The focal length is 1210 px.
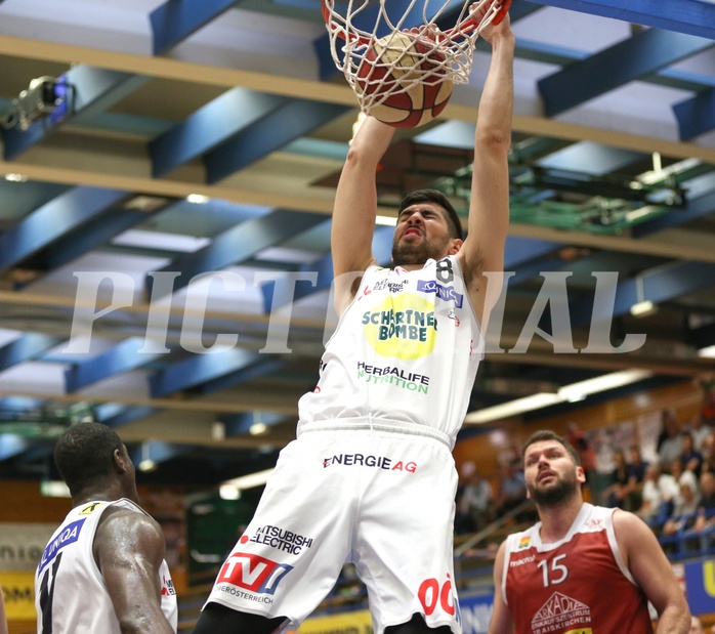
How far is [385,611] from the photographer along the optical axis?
4070 mm

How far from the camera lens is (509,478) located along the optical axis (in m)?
22.8

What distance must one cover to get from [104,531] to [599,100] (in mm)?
8624

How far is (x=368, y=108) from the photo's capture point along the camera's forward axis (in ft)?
16.2

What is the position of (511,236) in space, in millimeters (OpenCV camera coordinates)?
(1953, -1025, 15266)

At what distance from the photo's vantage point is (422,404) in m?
4.42

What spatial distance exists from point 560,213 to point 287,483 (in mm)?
9843

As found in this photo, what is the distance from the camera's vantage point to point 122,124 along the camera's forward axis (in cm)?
1260

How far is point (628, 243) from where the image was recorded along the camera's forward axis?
1470 centimetres

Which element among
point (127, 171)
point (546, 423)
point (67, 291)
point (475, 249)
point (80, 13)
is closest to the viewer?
point (475, 249)

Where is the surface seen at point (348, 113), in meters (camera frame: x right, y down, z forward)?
(-0.09, -2.01, 11.86)

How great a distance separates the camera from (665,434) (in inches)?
763

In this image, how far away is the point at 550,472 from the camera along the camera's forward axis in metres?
6.39

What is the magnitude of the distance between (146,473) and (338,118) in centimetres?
1859

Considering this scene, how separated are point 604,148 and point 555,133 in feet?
7.09

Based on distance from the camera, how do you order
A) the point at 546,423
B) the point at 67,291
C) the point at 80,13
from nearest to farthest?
1. the point at 80,13
2. the point at 67,291
3. the point at 546,423

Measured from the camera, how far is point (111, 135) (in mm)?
12602

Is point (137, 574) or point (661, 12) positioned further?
point (661, 12)

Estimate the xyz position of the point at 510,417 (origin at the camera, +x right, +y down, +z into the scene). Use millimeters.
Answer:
(3260, 2137, 25656)

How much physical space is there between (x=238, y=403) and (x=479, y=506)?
4.94 metres

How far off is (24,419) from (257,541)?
18404 mm

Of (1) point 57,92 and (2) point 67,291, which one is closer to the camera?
(1) point 57,92
